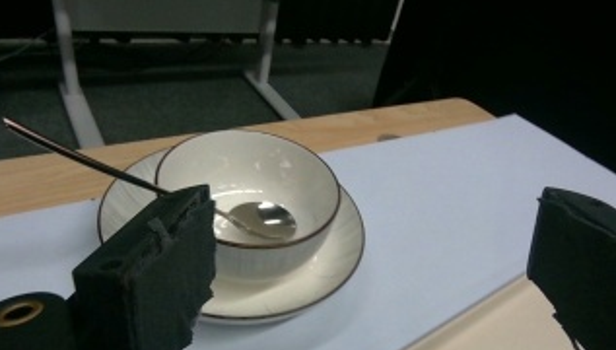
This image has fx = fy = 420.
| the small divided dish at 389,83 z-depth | no small divided dish in view |
